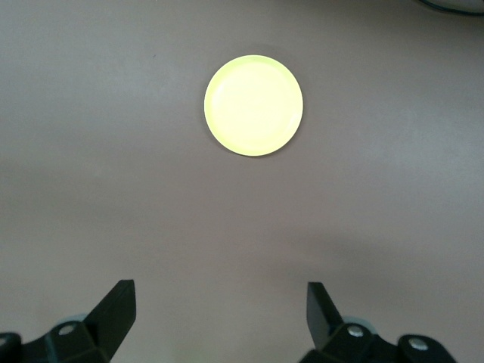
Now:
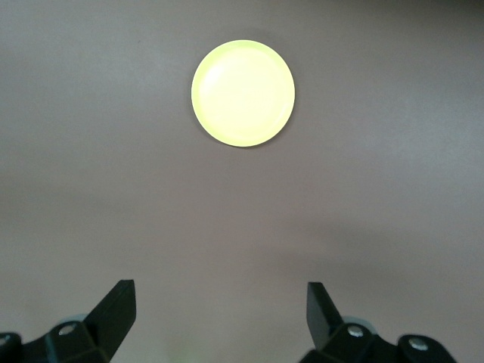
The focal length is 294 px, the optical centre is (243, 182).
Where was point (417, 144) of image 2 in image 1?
[419, 154]
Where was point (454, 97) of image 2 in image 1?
[454, 110]
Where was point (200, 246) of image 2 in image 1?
[210, 252]
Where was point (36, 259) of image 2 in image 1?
[49, 265]
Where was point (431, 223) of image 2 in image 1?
[434, 230]
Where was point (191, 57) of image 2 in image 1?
[204, 70]
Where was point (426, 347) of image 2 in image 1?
on the gripper
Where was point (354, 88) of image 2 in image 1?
[359, 100]
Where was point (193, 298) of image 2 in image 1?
[202, 304]
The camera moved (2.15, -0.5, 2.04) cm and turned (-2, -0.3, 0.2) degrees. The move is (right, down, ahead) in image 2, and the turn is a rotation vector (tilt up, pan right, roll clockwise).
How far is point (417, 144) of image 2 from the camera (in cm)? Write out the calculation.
In image 1: (419, 154)
Lens distortion: small
Without the rotation = (419, 154) rotated by (2, 0.3, -0.2) degrees = (422, 143)
Disparity in x = 422 - 417 = 5 px, too small to triangulate
Depth by eye ≈ 54.2 cm
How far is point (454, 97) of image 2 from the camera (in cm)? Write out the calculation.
In image 1: (454, 110)
Lens distortion: small
Without the rotation = (454, 110) rotated by (2, 0.3, -0.2) degrees = (458, 98)
Disparity in x = 458 - 454 = 4 px, too small to triangulate
Depth by eye ≈ 52.7 cm
